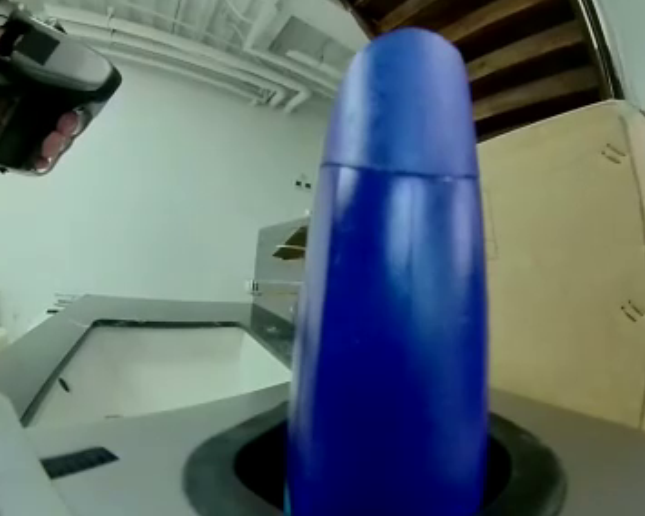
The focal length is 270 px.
Let me know the depth of the blue bottle seen at x=396, y=306.
0.06 m.
Give me the depth of the spot at pixel x=509, y=169.
0.20 m.
Looking at this photo, is the spot at pixel x=273, y=189 or the spot at pixel x=146, y=213 farther from where the picture was taken?
The spot at pixel x=273, y=189.
How far away from the viewer does the spot at pixel x=318, y=109 sit?
2.92 m.
Along the viewing direction, how far away is the spot at pixel x=244, y=169?
2.56 m.
Compute the depth of the spot at pixel x=613, y=355 in camera coordinates.
0.14 m.
Depth reading at the spot at pixel x=195, y=88?
2.29 m.
